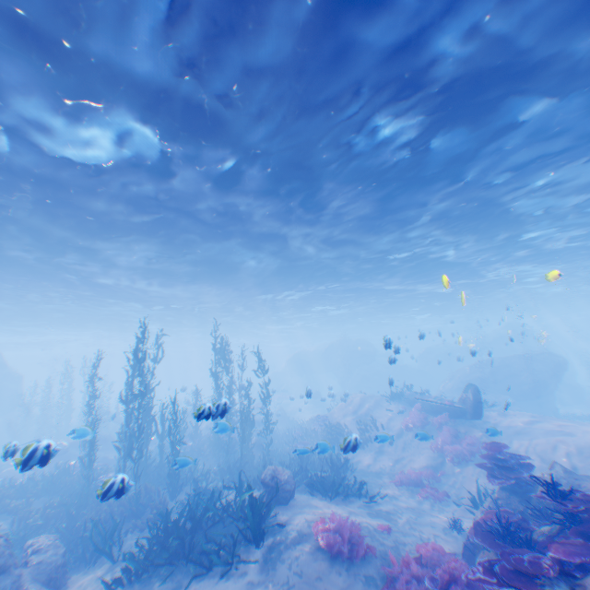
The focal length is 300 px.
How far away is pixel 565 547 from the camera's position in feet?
16.8

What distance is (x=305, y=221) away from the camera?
575 inches

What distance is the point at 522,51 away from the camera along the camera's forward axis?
711 cm

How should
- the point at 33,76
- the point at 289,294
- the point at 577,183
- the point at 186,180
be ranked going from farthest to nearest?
the point at 289,294, the point at 577,183, the point at 186,180, the point at 33,76

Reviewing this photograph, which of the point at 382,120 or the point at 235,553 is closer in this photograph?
the point at 235,553

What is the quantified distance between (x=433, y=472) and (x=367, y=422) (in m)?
6.25

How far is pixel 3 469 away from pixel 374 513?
76.3 feet

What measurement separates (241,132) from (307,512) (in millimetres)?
12248

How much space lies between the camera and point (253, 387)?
46.5 m

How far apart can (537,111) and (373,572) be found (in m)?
13.6

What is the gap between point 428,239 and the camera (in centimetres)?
1767

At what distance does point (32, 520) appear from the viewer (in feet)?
39.2

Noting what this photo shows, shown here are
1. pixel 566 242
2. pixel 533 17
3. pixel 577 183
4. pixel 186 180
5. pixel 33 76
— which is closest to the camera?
pixel 533 17

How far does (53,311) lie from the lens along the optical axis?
28.7m

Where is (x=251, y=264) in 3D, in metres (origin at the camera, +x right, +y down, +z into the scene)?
(-2.94, -2.07, 19.78)

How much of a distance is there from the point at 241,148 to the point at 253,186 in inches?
81.0

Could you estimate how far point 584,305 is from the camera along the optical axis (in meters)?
47.5

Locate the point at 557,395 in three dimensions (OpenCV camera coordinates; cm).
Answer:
(3009, 1158, 3384)

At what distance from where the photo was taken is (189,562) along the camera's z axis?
7.95 meters

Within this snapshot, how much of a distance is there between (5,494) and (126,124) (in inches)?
681

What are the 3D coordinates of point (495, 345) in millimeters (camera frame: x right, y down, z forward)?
(27867, 6983, 41000)

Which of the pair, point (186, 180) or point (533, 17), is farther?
point (186, 180)
